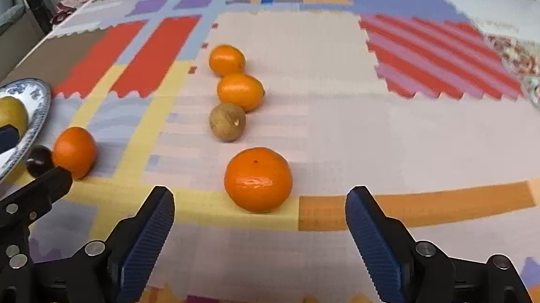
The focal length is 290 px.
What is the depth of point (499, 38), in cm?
31.9
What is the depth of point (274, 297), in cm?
13.5
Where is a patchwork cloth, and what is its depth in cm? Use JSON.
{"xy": [350, 79], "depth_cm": 26.4}
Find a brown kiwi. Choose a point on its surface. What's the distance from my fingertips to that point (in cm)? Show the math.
Where the fingertips would meet: pixel (262, 191), depth ≈ 12.9 cm
Brown kiwi: pixel (227, 122), depth ≈ 20.6 cm
Ahead = object depth - fingertip depth = 20.6 - 12.9 = 7.7 cm
Right of the fingertips ≈ -2.4 cm
Down from the fingertips ≈ -2.9 cm
Total distance = √(ahead² + right² + down²) = √(7.7² + (-2.4)² + (-2.9)²) = 8.6 cm
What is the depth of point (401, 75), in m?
0.263
